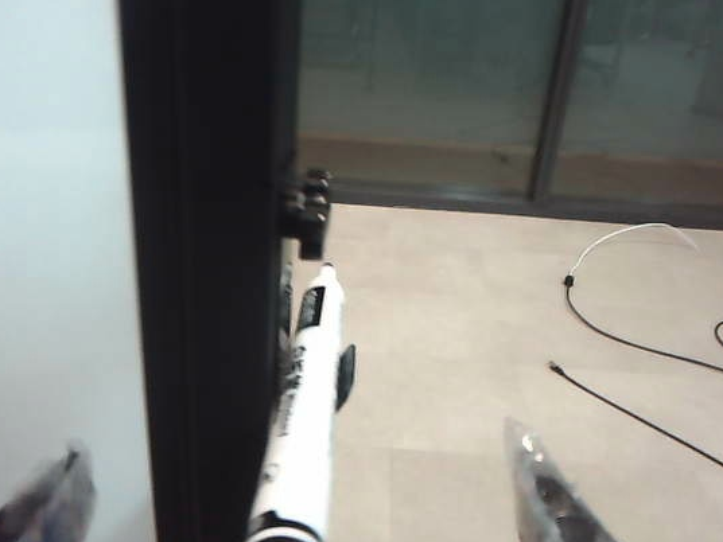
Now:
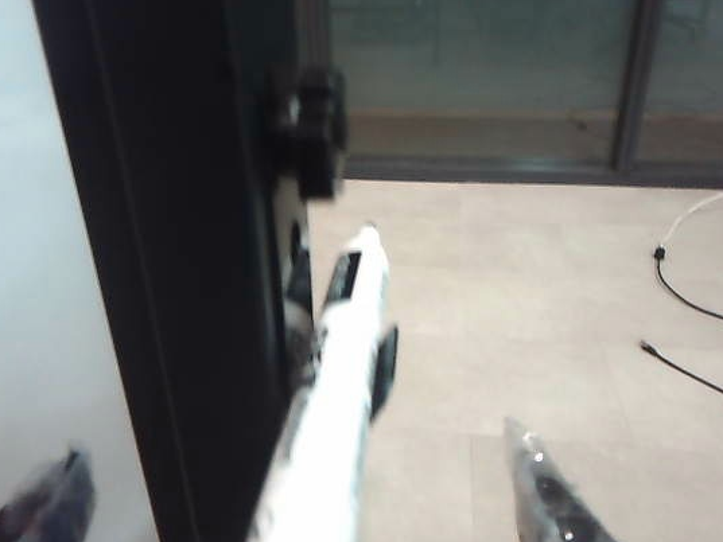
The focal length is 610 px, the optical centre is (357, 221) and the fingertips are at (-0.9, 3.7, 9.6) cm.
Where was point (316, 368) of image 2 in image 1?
[298, 373]
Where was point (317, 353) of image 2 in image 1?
[297, 363]
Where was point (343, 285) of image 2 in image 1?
[313, 313]
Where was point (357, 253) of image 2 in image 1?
[321, 287]
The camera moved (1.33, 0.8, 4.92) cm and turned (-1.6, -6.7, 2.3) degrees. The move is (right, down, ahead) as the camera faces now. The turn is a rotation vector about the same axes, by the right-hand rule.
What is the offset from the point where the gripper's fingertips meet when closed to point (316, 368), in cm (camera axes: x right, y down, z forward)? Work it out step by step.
Same point in image 1: (298, 373)
Lens distortion: small
With the camera's turn undone = (298, 373) rotated by (1.6, 6.7, -2.3) degrees = (375, 355)
Parallax in x = 375 - 316 = 59 px
Pixels from centre = 375 - 357 = 18 px
Depth = (focal length * move right - pixels from centre * move ahead) / parallax = (610 * 1.33 - 18 * 4.92) / 59 = (811.3 - 88.56) / 59 = 722.74 / 59 = 12.2 cm
Right of the camera = (x - centre x) * depth / focal length = (316 - 357) * 12.2 / 610 = -0.8 cm
Down from the camera = (y - centre y) * depth / focal length = (368 - 221) * 12.2 / 610 = 2.9 cm
Offset = (right, down, depth) - fingertips = (-0.8, 2.9, 12.2) - (-0.9, 3.7, 9.6) = (0.1, -0.8, 2.6) cm
Between the fingers? no
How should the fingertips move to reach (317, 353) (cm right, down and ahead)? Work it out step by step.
Same point in image 1: (297, 363)
Lens distortion: small
With the camera's turn undone = (297, 363) rotated by (1.6, 6.7, -2.3) degrees = (374, 345)
Parallax in x = 374 - 317 = 57 px
Pixels from centre = 374 - 357 = 17 px
Depth = (focal length * move right - pixels from centre * move ahead) / parallax = (610 * 1.33 - 17 * 4.92) / 57 = (811.3 - 83.64) / 57 = 727.66 / 57 = 12.8 cm
Right of the camera = (x - centre x) * depth / focal length = (317 - 357) * 12.8 / 610 = -0.8 cm
Down from the camera = (y - centre y) * depth / focal length = (353 - 221) * 12.8 / 610 = 2.8 cm
Offset = (right, down, depth) - fingertips = (-0.8, 2.8, 12.8) - (-0.9, 3.7, 9.6) = (0.1, -0.9, 3.2) cm
Between the fingers? no
